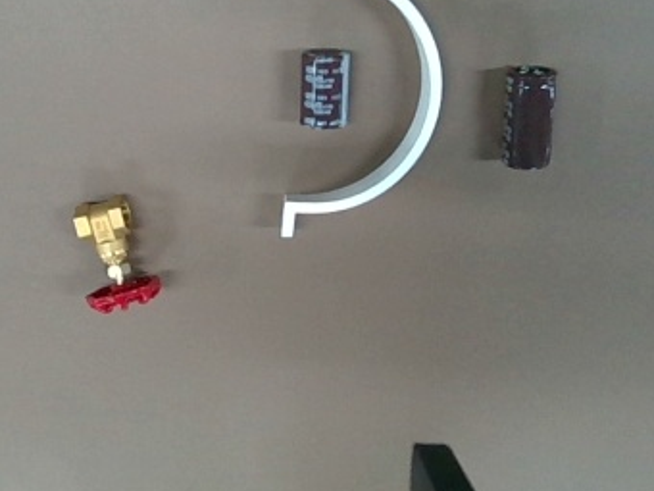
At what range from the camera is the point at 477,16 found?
0.48m

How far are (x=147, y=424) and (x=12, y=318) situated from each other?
0.445ft

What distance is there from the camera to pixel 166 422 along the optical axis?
58.7 cm

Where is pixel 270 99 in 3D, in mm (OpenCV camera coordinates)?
(-38, -96, 486)

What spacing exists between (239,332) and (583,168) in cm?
26.8

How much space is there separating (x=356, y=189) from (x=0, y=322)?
0.28 meters

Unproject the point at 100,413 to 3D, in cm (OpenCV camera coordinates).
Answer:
(-17.8, 13.2, 57.8)

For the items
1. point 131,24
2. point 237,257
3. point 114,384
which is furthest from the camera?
point 114,384

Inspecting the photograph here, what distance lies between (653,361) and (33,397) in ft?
1.56

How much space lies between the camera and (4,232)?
0.51 metres

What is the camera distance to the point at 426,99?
1.589ft

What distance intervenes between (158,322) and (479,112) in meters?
0.27

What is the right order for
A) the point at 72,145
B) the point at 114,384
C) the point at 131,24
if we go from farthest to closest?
the point at 114,384
the point at 72,145
the point at 131,24

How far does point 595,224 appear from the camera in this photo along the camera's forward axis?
0.55 meters

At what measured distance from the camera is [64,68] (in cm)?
46.2

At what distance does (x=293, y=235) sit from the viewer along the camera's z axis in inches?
20.82

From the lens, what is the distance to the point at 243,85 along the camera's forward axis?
18.89 inches

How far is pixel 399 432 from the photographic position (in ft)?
2.00

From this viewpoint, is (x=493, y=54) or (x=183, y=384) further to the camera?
(x=183, y=384)

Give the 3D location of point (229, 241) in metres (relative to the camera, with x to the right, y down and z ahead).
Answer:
(-0.070, -0.003, 0.526)

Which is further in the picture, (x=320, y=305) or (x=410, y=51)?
(x=320, y=305)

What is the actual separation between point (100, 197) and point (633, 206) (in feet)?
1.21

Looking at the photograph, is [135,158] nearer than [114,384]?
Yes
